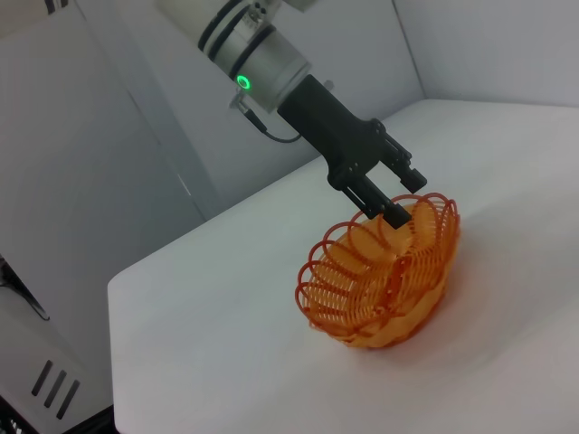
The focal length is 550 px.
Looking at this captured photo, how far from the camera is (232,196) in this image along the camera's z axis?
937 millimetres

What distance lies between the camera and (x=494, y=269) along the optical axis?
0.436 meters

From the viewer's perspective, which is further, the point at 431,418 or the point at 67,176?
the point at 67,176

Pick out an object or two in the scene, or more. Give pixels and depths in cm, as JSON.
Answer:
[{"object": "basket", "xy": [380, 289], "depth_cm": 45.5}]

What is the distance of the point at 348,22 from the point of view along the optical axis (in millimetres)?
875

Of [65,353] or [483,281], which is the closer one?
[483,281]

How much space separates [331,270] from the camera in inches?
18.85

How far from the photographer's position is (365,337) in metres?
0.377

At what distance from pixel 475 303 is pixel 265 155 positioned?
1.868 ft

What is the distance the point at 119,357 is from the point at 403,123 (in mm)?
548

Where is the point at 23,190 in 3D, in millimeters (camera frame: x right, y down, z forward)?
(-528, -54, 1076)

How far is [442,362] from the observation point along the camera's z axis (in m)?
0.372

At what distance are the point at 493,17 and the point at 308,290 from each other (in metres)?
0.448

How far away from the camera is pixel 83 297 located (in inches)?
46.91

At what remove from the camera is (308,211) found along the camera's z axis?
0.724m

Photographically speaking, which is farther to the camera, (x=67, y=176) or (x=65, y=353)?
(x=65, y=353)

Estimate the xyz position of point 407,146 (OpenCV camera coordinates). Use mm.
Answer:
(158, -101, 772)

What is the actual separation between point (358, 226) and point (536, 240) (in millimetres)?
149
